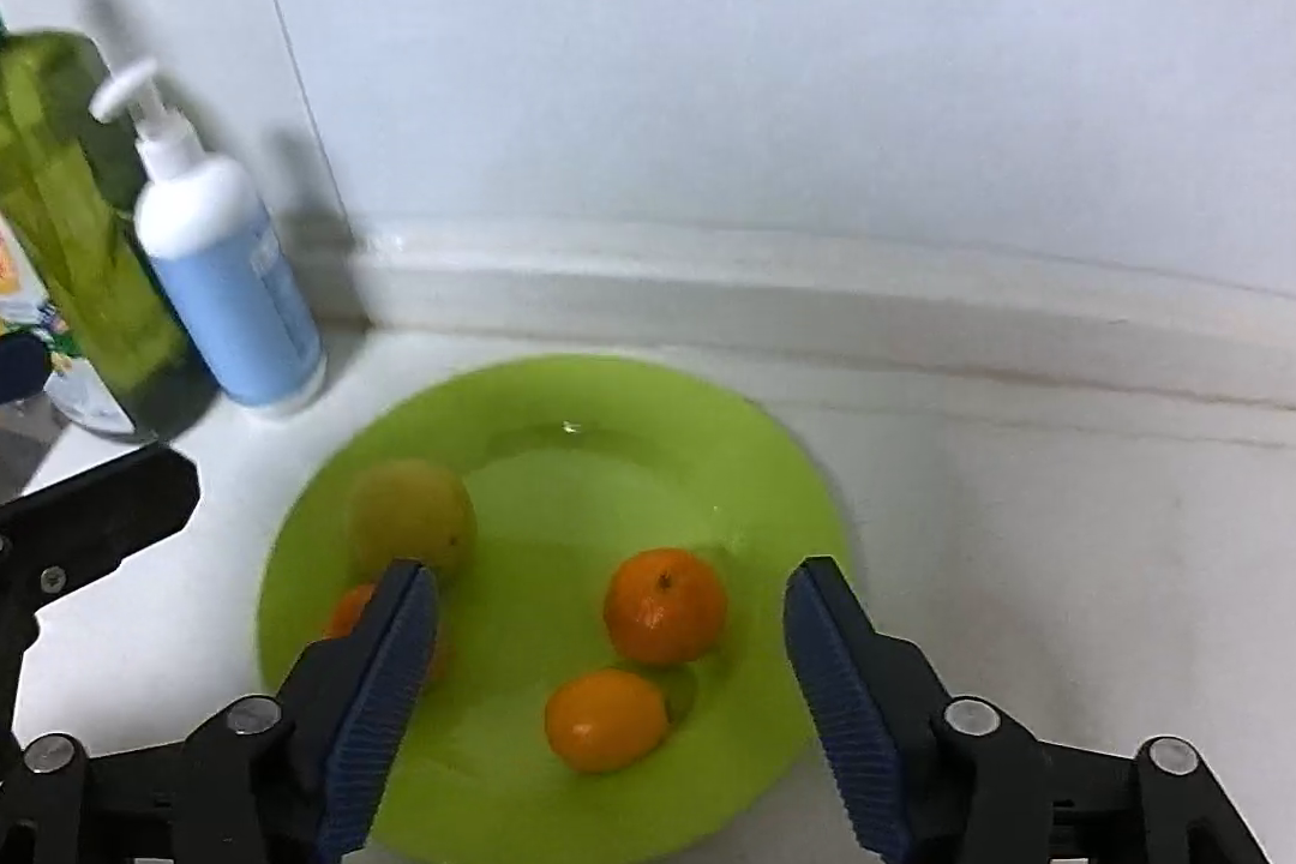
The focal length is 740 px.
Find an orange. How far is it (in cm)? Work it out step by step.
Position in the image: (663, 599)
Edges: (604, 607), (727, 607)
Size in pixels = 727 - 604 = 123 px
Physical size ≈ 4.0 cm
Distance from the camera = focal length × physical size / size in pixels = 740 × 4.0 / 123 = 24.1 cm
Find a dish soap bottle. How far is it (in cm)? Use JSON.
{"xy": [203, 226], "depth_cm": 27.2}
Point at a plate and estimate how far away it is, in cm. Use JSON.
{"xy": [589, 459], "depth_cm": 31.0}
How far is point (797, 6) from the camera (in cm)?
24.5
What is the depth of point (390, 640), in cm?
9.4
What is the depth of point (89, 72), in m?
0.254
